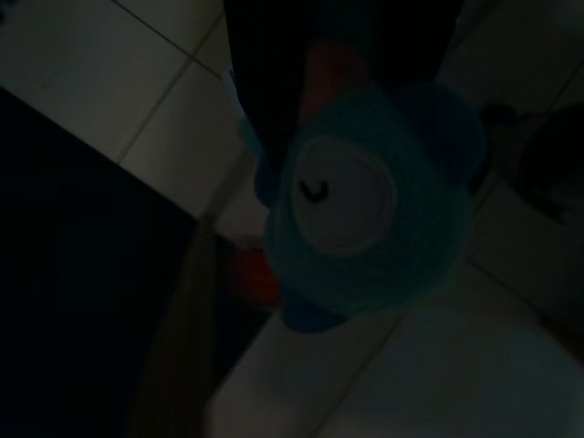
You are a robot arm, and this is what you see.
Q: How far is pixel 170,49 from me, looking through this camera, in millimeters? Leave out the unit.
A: 683
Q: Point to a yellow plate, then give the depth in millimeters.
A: not visible
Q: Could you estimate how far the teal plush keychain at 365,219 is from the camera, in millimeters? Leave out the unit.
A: 79
